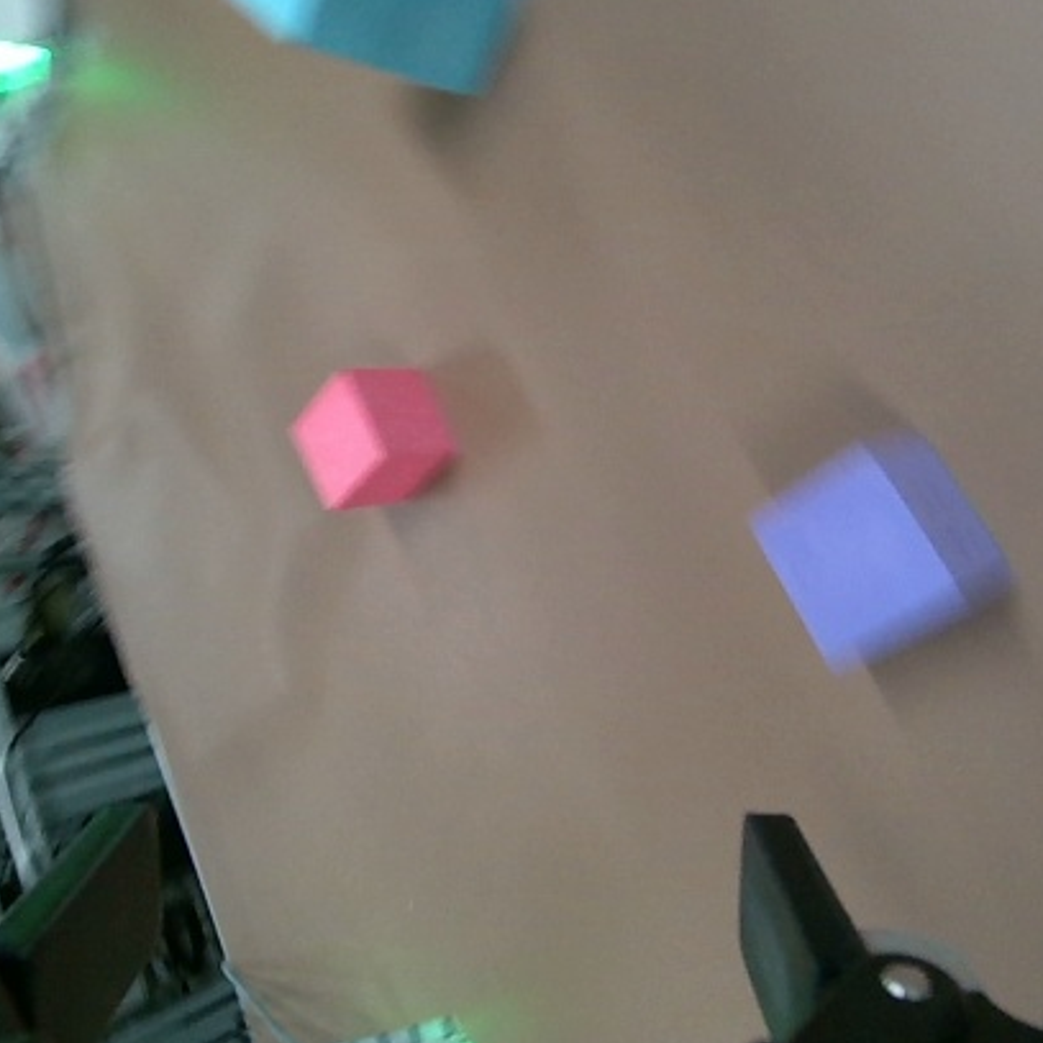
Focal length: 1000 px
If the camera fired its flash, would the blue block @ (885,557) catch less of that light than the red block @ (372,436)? No.
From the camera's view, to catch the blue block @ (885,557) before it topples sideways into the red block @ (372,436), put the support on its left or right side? Left.
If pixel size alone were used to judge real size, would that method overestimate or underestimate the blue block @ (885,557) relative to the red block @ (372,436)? Overestimate.
